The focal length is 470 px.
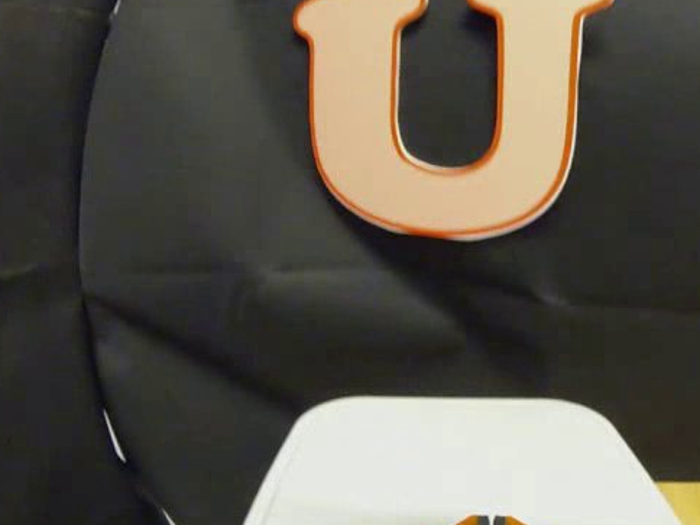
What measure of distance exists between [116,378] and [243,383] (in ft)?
0.736

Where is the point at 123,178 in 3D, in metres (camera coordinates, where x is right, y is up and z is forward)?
(-0.322, 0.134, 0.582)

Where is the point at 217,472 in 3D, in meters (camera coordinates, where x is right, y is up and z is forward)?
(-0.239, -0.367, 0.664)

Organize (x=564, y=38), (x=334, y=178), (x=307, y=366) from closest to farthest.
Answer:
1. (x=564, y=38)
2. (x=334, y=178)
3. (x=307, y=366)

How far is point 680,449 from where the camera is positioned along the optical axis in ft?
1.417

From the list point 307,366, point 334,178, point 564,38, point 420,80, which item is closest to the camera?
point 564,38

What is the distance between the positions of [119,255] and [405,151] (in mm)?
433

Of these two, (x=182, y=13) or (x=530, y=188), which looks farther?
(x=182, y=13)

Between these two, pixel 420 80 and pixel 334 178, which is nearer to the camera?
pixel 420 80

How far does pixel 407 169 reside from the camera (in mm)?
457

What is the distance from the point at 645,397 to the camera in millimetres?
427

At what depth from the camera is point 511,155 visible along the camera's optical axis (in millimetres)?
406

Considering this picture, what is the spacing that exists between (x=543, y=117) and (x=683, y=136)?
0.136m

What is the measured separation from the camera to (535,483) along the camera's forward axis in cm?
19.5

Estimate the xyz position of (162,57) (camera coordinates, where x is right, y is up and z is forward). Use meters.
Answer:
(-0.272, 0.306, 0.529)

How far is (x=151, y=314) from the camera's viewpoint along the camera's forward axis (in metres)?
0.624

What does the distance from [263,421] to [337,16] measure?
598 mm

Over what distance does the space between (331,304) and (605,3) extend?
1.527ft

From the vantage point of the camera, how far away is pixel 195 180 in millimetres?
552

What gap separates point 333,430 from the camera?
0.264 m

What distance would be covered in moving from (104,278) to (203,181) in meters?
0.240

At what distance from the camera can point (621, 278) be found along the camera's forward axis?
397 millimetres

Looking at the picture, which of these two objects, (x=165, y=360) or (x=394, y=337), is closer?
(x=394, y=337)
